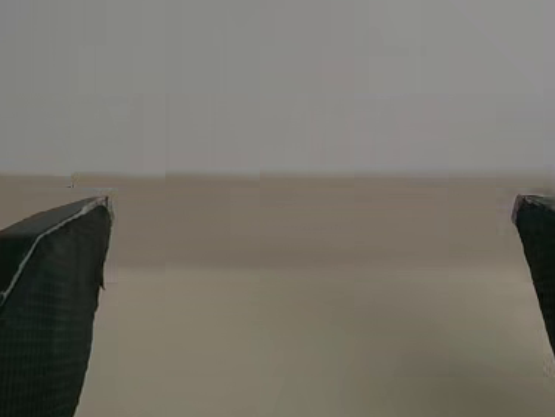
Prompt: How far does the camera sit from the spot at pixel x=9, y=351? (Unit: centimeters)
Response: 6.3

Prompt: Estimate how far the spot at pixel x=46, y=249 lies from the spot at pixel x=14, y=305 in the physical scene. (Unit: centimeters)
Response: 1.1

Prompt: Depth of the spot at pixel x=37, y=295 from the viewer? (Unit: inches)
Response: 2.8

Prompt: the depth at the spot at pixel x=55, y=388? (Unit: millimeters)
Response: 76

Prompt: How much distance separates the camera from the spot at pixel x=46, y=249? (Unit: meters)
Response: 0.074

